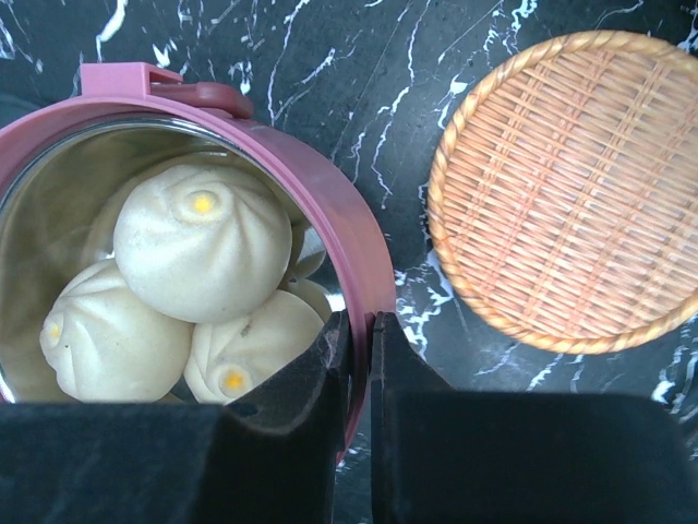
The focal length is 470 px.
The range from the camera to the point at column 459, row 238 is 27.4 cm.
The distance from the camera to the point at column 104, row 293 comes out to 16.4 cm.
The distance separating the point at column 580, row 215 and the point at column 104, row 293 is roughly 24.3 cm.
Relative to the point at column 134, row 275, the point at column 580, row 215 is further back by 11.7 cm.
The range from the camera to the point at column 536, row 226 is 27.2 cm.
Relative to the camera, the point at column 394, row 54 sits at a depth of 28.1 cm.
